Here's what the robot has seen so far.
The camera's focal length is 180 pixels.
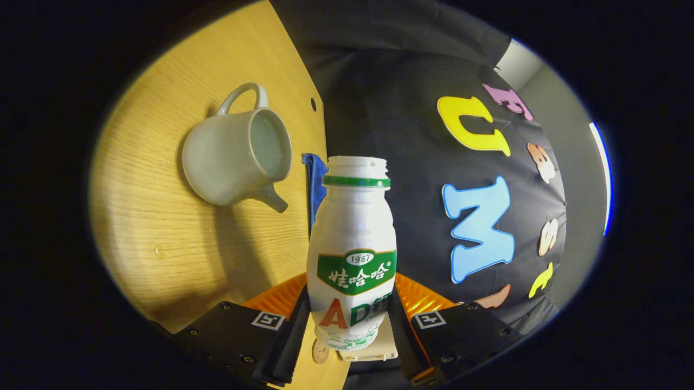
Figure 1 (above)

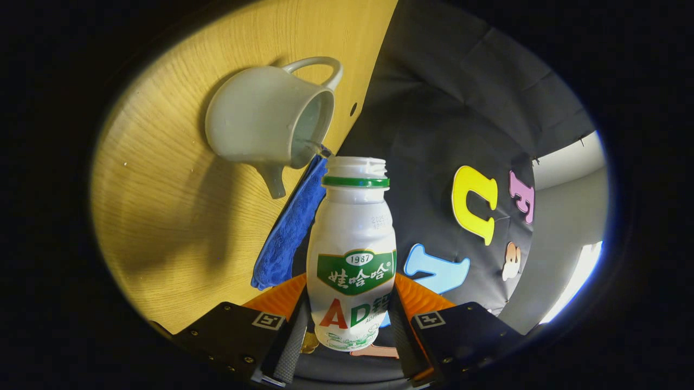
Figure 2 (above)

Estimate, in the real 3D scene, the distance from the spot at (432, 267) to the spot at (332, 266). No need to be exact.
52 centimeters

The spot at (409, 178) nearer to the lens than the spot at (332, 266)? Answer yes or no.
No

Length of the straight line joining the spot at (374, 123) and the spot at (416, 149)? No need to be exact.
18 centimeters

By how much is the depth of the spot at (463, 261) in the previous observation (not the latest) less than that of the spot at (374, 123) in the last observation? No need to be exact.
13 centimeters

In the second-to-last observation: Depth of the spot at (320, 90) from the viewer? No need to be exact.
50 centimeters

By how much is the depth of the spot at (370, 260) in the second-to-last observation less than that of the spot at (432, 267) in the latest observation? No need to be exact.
39 centimeters

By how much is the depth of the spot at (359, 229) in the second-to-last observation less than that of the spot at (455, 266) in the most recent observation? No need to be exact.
40 centimeters

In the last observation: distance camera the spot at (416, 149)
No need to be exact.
57 centimeters

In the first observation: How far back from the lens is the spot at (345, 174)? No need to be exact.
8 centimeters

